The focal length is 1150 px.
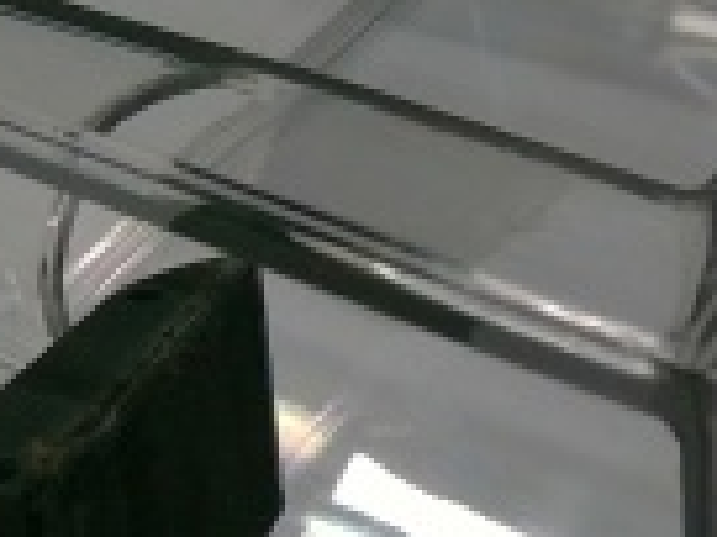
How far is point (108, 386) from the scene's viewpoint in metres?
0.08

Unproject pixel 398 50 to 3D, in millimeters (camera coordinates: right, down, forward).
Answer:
(10, -50, 265)

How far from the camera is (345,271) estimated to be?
0.204ft

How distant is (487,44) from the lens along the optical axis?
0.26m

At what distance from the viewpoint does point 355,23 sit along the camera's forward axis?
0.902 feet

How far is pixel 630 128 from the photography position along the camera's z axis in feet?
0.76

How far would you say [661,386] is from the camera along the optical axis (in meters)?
0.05

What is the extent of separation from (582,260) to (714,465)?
12 mm

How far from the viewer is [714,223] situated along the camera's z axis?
0.06m

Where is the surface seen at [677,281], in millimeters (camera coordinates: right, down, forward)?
(16, 1, 56)

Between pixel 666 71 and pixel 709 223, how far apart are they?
19.3 centimetres

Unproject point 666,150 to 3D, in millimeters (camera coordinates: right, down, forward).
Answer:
(62, -24, 225)

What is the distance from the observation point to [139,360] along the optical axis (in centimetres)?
8.0

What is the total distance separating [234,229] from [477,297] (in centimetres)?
1.3

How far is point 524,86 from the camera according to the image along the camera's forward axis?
247mm
